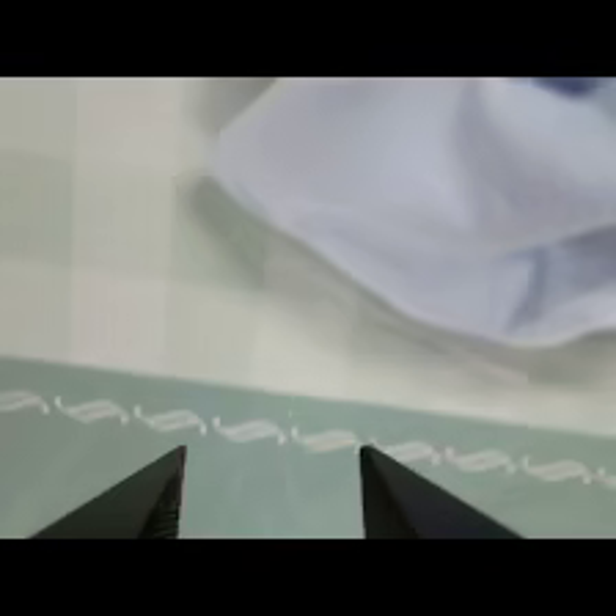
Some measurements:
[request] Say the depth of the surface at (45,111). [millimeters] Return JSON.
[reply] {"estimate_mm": 258}
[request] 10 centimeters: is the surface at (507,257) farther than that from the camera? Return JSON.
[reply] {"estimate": true}
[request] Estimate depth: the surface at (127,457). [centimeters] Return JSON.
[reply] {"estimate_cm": 30.8}
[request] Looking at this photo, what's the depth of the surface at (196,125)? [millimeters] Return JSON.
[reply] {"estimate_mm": 261}
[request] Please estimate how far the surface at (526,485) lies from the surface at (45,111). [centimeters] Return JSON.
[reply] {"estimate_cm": 28.0}
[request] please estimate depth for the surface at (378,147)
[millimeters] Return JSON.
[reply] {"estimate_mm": 264}
